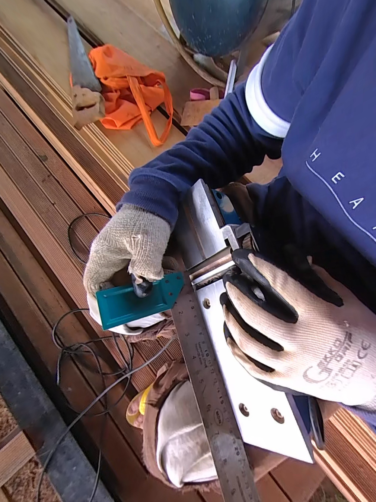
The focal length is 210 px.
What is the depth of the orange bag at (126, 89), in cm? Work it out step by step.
Edges: (92, 49), (162, 145)
Actual size: about 35.4 cm
Size in the image = sqrt((162 - 92)^2 + (145 - 49)^2) = 119 px
Distance = focal length * actual size / size in the image = 210 * 35.4 / 119 = 62.5 cm
